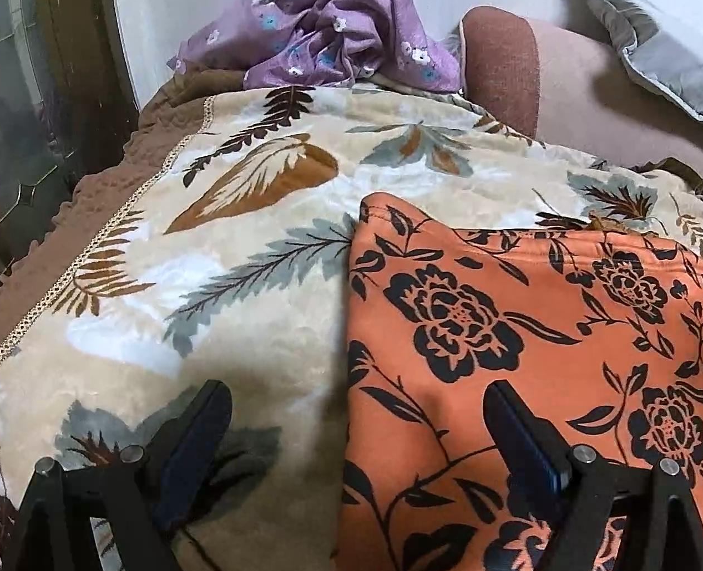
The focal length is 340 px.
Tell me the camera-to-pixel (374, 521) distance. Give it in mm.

97

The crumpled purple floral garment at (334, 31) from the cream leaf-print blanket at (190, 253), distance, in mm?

333

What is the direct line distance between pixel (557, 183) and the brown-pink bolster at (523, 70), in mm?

200

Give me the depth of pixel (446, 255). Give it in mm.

211

